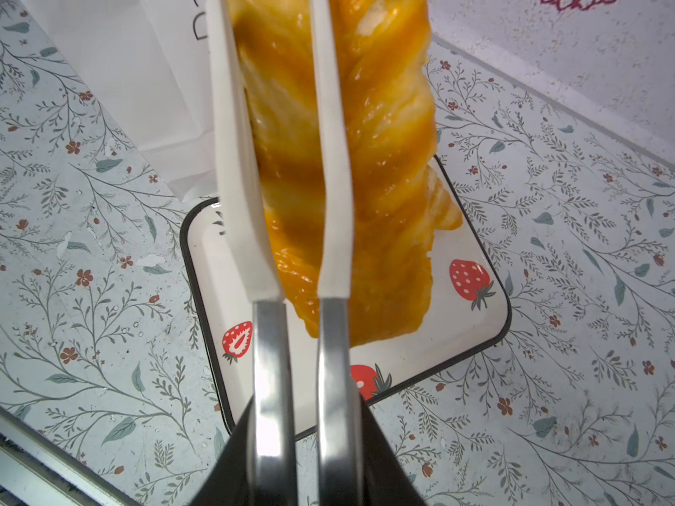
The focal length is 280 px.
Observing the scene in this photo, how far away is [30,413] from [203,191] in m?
0.28

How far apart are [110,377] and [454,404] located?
0.38m

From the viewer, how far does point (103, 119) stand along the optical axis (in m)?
0.34

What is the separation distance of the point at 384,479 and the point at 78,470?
1.173 feet

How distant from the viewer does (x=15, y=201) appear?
296mm

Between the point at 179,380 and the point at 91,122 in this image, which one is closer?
the point at 179,380

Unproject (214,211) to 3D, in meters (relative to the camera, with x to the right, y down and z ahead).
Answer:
(-0.152, -0.047, 0.332)

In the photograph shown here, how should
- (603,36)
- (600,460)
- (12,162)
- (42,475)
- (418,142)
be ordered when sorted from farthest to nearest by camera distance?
(603,36), (600,460), (12,162), (42,475), (418,142)

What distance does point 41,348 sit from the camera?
0.27m

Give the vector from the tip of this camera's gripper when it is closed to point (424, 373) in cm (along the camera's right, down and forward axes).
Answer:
(10.6, 7.7, 23.7)

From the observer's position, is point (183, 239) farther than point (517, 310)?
No

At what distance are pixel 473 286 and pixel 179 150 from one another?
0.37 meters

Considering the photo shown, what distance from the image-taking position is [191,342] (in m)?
0.30

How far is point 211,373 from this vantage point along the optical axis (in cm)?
29.9

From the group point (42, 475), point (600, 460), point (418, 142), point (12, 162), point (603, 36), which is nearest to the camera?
point (418, 142)

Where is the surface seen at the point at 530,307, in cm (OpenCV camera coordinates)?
(24.8, 6.6, 40.0)

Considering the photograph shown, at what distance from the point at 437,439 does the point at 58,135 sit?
22.76 inches

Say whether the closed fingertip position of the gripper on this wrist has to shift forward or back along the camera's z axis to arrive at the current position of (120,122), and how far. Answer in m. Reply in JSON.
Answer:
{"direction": "forward", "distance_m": 0.104}

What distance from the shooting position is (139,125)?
0.21m

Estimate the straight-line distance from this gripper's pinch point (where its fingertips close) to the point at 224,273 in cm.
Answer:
26.1

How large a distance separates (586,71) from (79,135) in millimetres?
752

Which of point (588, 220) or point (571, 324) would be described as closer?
point (571, 324)

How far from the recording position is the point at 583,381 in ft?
1.27

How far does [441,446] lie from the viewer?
33.1 cm

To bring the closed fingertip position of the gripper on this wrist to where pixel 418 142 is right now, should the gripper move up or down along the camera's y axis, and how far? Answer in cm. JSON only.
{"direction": "up", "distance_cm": 9.5}

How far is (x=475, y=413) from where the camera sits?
0.35m

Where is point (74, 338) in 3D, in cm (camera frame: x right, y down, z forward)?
(-28.4, 8.6, 27.8)
